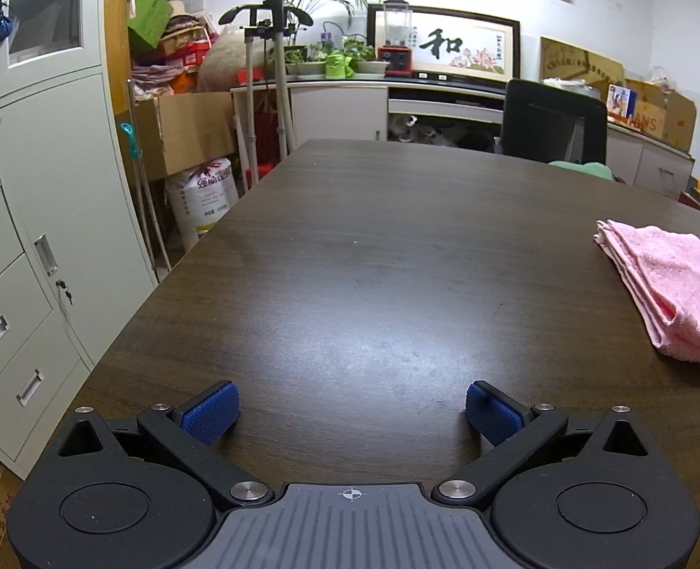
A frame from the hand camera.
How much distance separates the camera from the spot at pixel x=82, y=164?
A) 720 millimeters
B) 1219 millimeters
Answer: A) 720 millimeters
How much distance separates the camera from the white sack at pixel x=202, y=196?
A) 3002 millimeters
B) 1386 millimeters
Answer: B) 1386 millimeters
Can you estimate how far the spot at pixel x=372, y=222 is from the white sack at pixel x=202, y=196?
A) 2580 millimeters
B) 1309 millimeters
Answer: B) 1309 millimeters
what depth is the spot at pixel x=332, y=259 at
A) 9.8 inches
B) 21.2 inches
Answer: A) 9.8 inches
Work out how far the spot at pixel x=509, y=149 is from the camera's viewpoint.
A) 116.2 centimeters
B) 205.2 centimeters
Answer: A) 116.2 centimeters
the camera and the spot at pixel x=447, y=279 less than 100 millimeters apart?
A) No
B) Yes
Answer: A) No
